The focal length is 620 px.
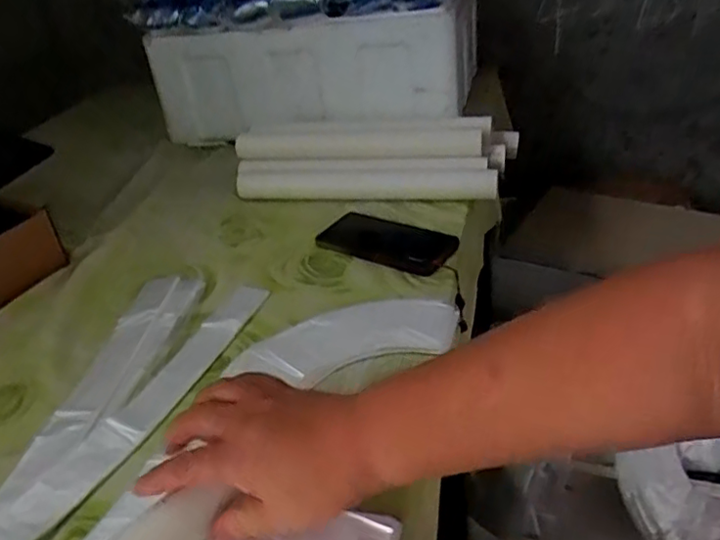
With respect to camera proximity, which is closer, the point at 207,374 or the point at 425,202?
the point at 207,374

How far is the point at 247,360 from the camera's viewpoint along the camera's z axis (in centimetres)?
56.9

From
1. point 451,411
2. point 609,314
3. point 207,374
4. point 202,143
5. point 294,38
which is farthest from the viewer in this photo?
point 202,143

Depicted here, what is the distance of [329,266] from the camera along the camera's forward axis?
0.715 metres

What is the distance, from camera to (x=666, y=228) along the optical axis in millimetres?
1361

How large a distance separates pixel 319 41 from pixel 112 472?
0.670m

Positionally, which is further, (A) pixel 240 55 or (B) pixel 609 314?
(A) pixel 240 55

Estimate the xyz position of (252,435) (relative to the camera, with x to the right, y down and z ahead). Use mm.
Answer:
(-66, 102, 379)

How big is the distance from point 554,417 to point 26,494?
39.6 cm

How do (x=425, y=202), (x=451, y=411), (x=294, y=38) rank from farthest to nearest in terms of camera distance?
(x=294, y=38) → (x=425, y=202) → (x=451, y=411)

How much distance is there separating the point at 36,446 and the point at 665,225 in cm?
128.7

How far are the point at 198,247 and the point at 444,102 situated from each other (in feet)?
1.503

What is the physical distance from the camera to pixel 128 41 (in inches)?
39.19

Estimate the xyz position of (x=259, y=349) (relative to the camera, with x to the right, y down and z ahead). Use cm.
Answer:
(-9.4, 7.4, 57.6)

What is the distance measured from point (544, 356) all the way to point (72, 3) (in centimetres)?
98.9

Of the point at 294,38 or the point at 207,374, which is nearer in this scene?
the point at 207,374

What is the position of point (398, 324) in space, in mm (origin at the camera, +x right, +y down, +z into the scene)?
(37, 52, 596)

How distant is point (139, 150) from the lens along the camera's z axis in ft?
3.419

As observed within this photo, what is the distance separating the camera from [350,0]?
869 millimetres

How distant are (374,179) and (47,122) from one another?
687 mm

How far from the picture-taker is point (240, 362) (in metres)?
0.571

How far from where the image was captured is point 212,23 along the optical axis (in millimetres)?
902

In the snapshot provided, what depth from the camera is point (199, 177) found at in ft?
3.296
